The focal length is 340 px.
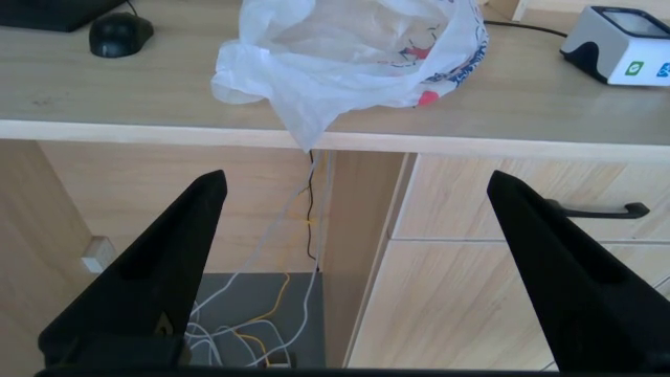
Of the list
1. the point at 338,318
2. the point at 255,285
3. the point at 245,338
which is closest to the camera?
the point at 338,318

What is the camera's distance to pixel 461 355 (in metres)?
0.609

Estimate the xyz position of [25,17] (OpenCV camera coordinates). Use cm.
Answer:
(-35.7, -20.2, 39.7)

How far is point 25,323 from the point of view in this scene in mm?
779

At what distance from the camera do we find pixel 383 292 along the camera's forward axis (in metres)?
0.460

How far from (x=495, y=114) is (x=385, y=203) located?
143mm

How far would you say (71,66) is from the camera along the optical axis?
1.094 ft

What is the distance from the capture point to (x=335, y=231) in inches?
31.49

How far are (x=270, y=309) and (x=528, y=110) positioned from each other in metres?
0.966

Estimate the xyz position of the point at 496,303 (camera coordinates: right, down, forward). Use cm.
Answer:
(23.0, 15.7, 47.8)

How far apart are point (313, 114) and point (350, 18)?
21.8 cm

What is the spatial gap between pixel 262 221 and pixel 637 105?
0.854 metres

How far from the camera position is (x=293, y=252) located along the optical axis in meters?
1.119

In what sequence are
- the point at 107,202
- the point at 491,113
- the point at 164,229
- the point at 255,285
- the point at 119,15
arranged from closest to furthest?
the point at 164,229 < the point at 491,113 < the point at 119,15 < the point at 107,202 < the point at 255,285

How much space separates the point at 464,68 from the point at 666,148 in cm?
19.6

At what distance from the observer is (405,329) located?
0.527 metres

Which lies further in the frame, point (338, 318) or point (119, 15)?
point (338, 318)

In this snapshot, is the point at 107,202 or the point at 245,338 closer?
the point at 107,202

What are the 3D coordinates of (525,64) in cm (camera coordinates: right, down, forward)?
(25.2, -16.7, 44.6)

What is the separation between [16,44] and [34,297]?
70.1 cm

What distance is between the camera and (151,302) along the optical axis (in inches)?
2.97

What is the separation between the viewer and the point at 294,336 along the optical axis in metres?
1.046

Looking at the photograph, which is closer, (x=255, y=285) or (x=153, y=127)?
(x=153, y=127)
